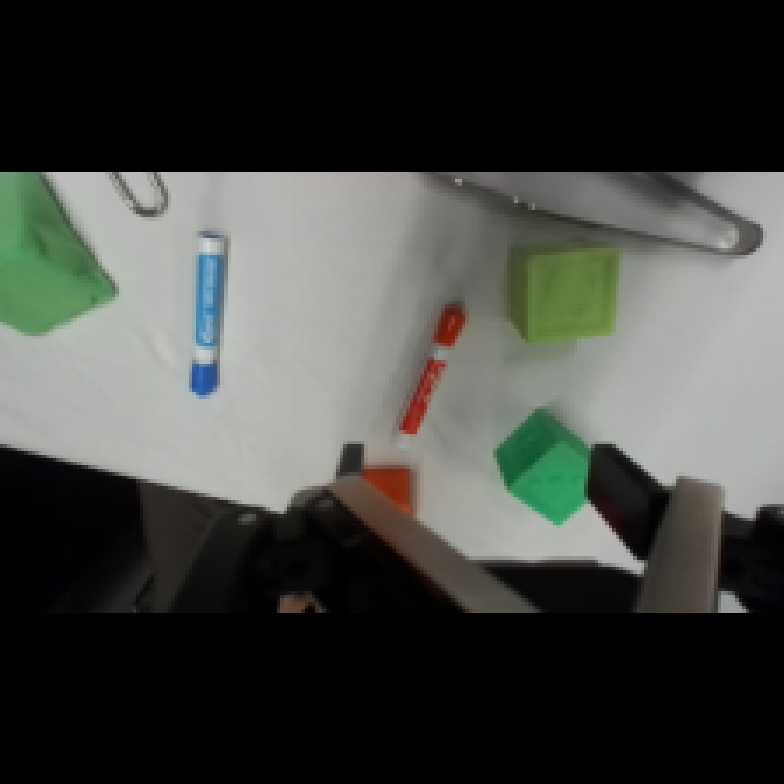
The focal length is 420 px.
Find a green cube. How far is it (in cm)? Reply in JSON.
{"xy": [544, 467], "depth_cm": 31.0}
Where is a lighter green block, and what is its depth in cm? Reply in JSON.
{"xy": [565, 292], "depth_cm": 26.0}
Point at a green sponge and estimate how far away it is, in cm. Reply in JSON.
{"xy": [43, 264], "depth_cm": 27.0}
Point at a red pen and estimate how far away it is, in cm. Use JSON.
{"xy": [432, 372], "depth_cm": 31.9}
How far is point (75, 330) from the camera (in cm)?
32.5
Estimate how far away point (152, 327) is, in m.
0.323
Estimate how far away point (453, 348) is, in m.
0.325
